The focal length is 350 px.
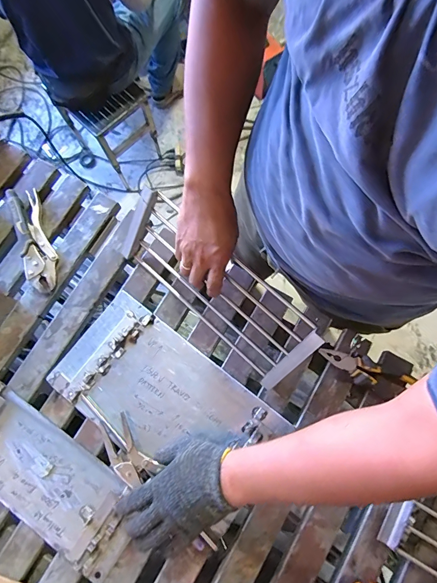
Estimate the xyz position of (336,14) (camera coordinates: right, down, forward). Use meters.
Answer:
(0.083, -0.195, 0.244)

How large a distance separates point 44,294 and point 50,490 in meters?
0.327

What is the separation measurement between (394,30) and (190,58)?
0.263 meters

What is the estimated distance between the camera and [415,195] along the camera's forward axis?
27.1cm

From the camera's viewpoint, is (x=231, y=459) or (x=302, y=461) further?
(x=231, y=459)

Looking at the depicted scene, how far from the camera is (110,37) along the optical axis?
40.99 inches

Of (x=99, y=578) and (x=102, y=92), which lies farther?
(x=102, y=92)

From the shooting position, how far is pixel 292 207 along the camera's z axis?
0.384 metres

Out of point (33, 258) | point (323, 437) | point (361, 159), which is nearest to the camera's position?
point (361, 159)

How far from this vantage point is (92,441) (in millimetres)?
573

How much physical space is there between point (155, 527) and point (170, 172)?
143.7cm

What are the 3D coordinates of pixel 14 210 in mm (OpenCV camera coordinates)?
(-388, -153, 650)

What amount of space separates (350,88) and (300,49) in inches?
2.42

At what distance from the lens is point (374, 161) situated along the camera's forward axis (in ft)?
0.944

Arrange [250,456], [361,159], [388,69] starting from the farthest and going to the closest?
[250,456] > [361,159] > [388,69]

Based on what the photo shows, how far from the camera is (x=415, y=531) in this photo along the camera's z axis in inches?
20.86

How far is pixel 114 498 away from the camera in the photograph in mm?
538

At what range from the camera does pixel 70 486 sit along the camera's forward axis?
1.808 feet

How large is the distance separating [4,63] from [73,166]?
727 millimetres

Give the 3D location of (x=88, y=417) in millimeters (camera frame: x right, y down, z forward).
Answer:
(-219, 211, 579)

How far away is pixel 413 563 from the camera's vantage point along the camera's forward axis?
1.670 ft

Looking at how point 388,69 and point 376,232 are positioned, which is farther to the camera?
point 376,232

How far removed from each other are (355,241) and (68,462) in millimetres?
546
